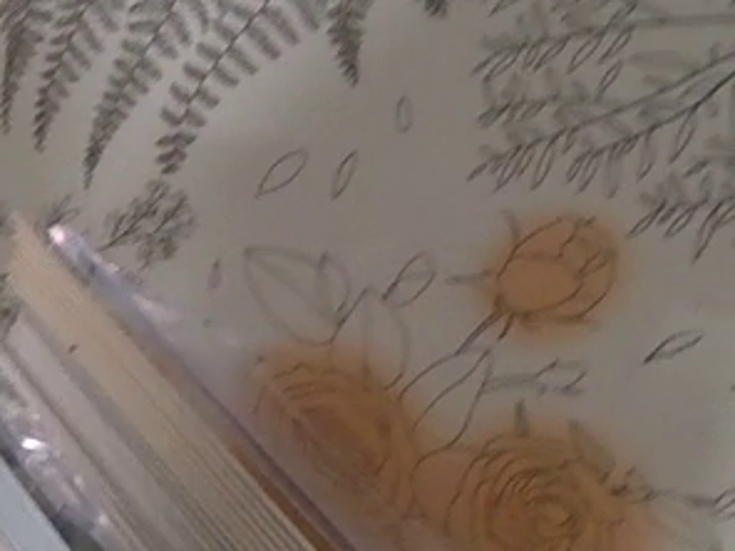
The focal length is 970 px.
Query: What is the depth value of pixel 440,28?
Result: Pixel 440,28 sits about 0.177 meters away.
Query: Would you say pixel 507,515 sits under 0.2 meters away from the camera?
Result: Yes.
